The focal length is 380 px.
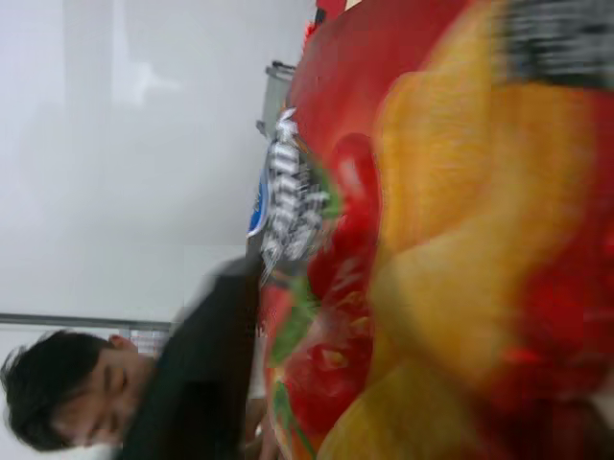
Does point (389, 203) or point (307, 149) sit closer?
point (389, 203)

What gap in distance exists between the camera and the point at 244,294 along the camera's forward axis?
3.51 inches

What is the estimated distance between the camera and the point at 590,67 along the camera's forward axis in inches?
2.37

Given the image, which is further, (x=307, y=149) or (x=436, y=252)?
(x=307, y=149)

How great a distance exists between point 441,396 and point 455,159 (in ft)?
0.13

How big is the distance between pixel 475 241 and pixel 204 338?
0.175 ft

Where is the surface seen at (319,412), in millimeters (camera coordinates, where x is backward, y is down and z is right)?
(-82, 39, 3)

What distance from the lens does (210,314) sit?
0.08m

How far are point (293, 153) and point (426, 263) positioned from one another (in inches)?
2.48

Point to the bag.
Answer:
(432,241)

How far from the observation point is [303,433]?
8.4cm

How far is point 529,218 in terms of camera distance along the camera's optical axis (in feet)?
0.20

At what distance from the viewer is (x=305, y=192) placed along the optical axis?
0.351ft

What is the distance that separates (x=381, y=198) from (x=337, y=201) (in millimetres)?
16

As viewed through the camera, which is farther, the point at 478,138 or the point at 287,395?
the point at 287,395

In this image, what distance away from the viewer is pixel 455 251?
65mm

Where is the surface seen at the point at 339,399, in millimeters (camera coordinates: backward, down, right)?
(-78, 35, 6)

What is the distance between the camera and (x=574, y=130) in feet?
0.20
